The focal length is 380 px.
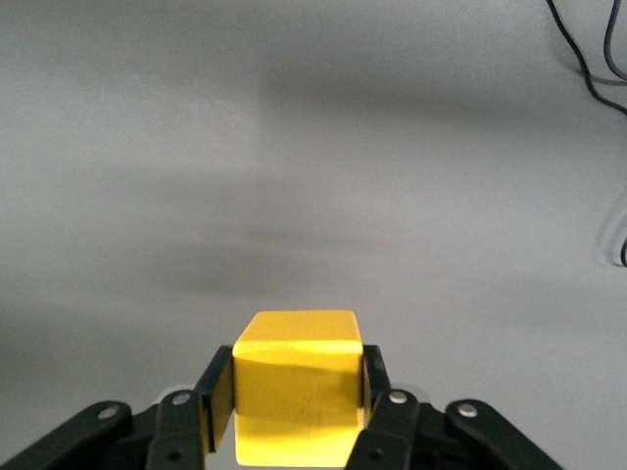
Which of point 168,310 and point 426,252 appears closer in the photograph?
point 426,252

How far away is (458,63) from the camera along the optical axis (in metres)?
0.360

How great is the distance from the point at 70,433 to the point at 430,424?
98 millimetres

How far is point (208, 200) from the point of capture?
0.412 metres

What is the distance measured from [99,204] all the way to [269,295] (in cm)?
21.6

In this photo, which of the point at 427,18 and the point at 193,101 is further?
the point at 193,101

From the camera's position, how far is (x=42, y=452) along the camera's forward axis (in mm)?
92

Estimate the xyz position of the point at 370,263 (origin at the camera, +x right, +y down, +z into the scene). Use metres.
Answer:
(0.061, 0.030, 0.421)

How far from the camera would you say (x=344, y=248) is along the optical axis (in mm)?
417

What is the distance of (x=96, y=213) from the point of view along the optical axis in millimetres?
425

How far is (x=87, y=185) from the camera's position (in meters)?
0.416

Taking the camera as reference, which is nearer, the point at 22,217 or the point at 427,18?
the point at 427,18

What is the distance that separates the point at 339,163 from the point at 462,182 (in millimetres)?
129

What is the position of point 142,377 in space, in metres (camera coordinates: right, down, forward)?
(-0.222, 0.181, 0.481)

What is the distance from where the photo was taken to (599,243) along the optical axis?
399 millimetres

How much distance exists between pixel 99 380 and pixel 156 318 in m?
0.128

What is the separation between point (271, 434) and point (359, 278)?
0.288 meters

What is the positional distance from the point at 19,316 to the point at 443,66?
569 millimetres

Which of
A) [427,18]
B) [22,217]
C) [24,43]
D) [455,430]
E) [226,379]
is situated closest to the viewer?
[455,430]

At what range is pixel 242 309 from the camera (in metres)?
0.446

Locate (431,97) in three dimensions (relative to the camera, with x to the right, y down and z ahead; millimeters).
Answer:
(113, -136, 370)

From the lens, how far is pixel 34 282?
0.453m

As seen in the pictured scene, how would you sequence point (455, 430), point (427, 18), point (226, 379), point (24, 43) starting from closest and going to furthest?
1. point (455, 430)
2. point (226, 379)
3. point (427, 18)
4. point (24, 43)
